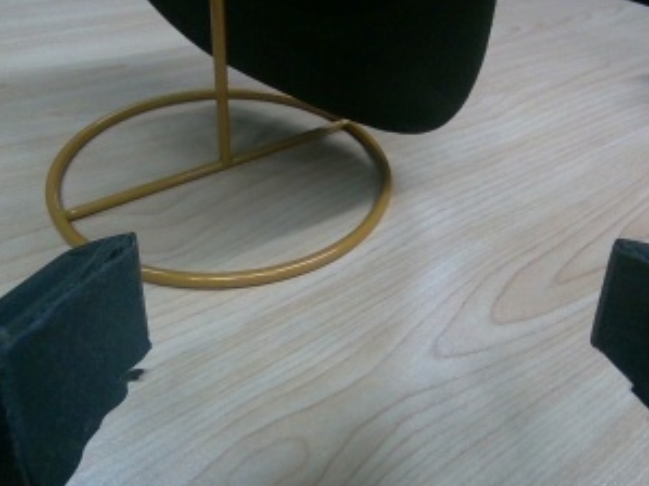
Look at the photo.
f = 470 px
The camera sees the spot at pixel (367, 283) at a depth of 182 mm.
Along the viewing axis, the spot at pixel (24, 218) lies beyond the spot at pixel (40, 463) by 136 mm.
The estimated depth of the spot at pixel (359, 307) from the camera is 173 mm.
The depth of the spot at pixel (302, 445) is 134 mm.
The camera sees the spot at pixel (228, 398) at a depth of 143 mm.
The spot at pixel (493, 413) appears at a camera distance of 145 mm.
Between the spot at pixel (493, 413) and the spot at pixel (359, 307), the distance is 57 mm.
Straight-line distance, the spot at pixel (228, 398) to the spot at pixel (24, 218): 125 mm.
